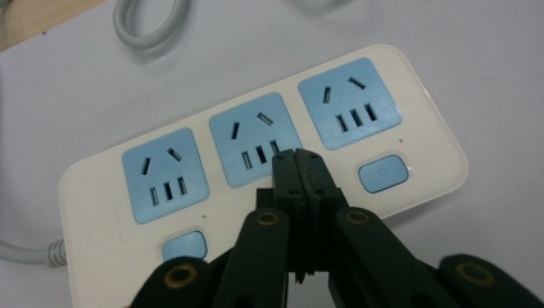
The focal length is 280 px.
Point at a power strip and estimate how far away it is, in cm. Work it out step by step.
Position in the image: (157, 196)
Opposite edges: (67, 248), (437, 109)
Span in pixels = sqrt((437 - 67)^2 + (248 - 109)^2) = 395 px
True span: about 16.5 cm
Depth = focal length * true span / span in pixels = 280 * 16.5 / 395 = 11.7 cm
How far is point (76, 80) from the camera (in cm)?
17.8
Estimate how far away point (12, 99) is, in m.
0.18
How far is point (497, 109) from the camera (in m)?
0.14
